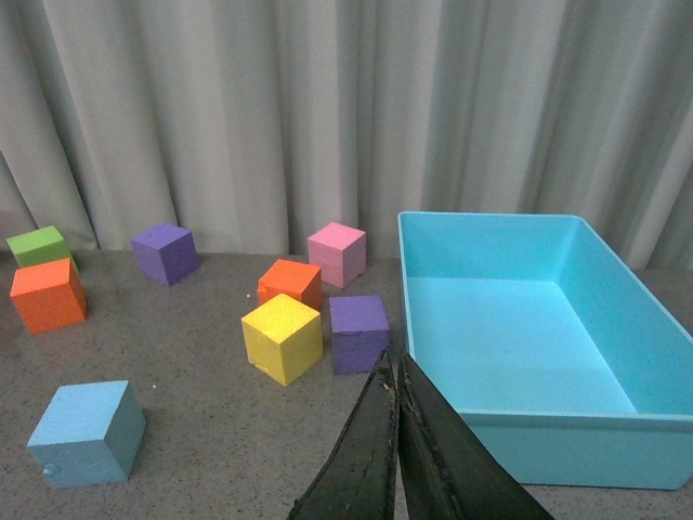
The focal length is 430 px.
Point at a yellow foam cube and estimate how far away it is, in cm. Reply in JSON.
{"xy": [283, 330], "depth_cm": 42.3}
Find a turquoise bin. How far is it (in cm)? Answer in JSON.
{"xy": [554, 352], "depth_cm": 48.5}
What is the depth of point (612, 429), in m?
0.297
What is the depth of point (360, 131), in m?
0.605
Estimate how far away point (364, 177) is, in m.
0.648
